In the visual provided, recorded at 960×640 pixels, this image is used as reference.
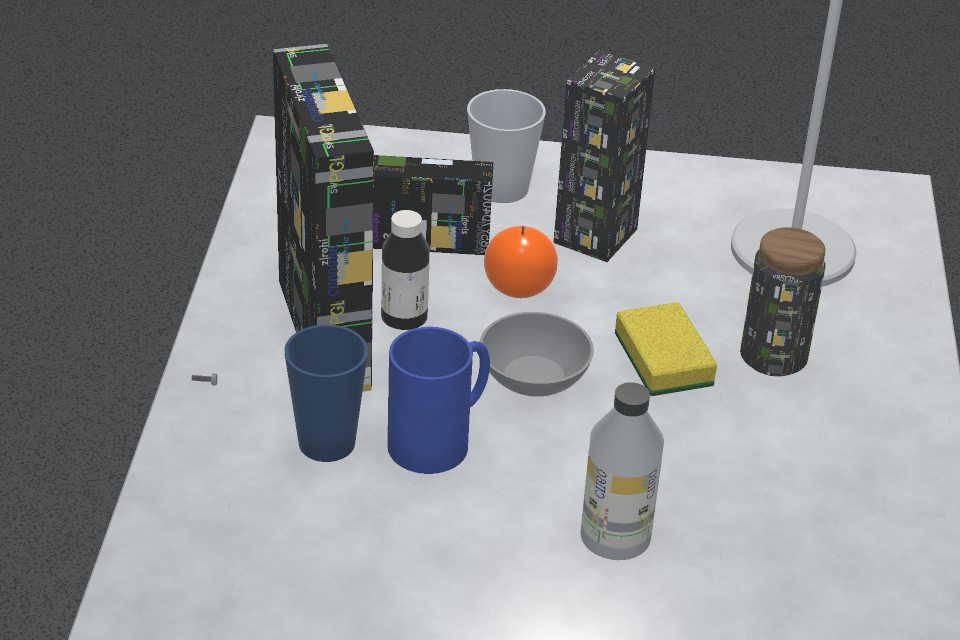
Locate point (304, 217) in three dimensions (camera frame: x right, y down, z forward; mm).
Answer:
(-165, -96, 1817)

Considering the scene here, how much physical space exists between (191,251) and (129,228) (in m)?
0.130

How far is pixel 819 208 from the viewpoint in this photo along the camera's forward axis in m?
2.185

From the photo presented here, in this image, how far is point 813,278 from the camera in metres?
1.871

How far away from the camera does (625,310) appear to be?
1973mm

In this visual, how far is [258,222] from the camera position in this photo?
2117mm

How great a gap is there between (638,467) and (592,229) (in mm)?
465

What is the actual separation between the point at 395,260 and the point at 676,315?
29.2cm

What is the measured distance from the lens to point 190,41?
3.879m

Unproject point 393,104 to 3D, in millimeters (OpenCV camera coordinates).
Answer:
(-166, -414, 3724)

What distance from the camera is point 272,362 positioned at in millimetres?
1929

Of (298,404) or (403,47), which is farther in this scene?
(403,47)

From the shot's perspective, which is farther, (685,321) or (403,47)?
(403,47)

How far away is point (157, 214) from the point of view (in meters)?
3.404

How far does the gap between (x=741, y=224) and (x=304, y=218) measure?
54.9 centimetres

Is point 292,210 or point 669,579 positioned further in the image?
point 292,210

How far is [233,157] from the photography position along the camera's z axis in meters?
3.556
